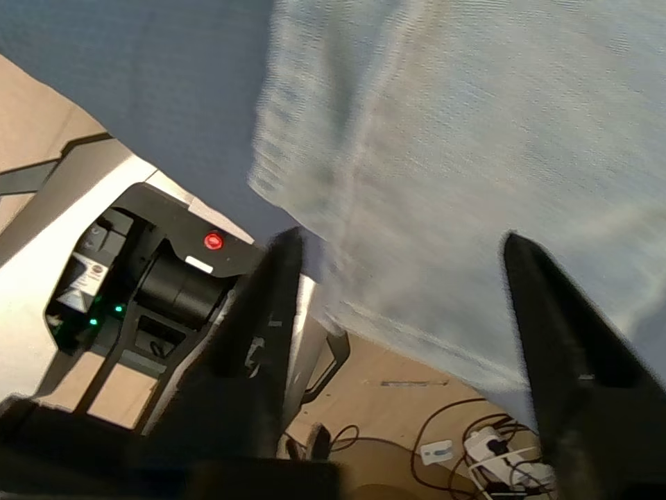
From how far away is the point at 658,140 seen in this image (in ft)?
0.70

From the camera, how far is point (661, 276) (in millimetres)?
244

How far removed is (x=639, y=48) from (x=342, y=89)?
140 millimetres

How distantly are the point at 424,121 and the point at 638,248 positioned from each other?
0.14 m

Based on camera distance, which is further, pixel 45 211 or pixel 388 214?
pixel 45 211

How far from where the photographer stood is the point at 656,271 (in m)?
0.24

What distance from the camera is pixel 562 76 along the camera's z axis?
7.88 inches

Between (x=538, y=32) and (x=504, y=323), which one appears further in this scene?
(x=504, y=323)

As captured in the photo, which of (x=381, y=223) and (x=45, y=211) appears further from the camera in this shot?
(x=45, y=211)

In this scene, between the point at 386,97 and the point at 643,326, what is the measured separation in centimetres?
21.1

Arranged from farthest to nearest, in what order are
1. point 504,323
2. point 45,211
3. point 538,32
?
point 45,211, point 504,323, point 538,32

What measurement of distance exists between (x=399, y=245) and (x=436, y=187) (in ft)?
0.13

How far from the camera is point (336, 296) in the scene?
26.7 centimetres

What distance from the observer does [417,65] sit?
194 millimetres

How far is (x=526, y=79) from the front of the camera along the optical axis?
0.20 meters

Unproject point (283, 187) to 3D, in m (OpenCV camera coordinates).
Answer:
(-0.024, -0.031, 0.226)

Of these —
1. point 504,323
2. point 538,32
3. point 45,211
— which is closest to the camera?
point 538,32

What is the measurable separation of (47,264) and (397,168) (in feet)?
2.21

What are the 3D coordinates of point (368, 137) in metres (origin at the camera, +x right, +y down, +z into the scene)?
(0.017, -0.052, 0.207)

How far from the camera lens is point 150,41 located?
0.737ft

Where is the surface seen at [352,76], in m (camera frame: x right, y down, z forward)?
(0.009, -0.078, 0.202)

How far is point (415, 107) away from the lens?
0.20m

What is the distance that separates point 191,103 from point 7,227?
2.047 feet
